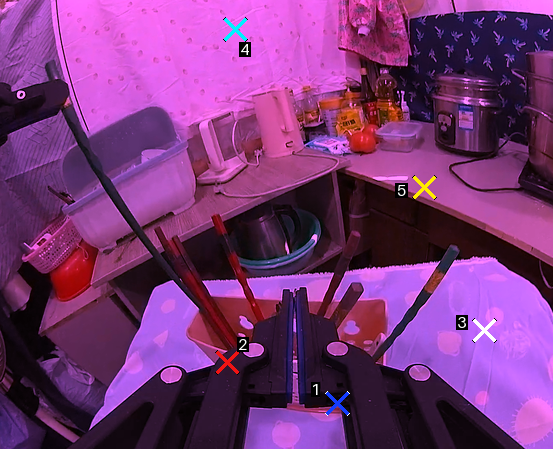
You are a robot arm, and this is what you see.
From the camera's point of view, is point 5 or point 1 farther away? point 5
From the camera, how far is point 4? 78.3 cm
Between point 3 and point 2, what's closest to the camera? point 2
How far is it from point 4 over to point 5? 85.8 cm
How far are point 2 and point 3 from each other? 35.4 cm
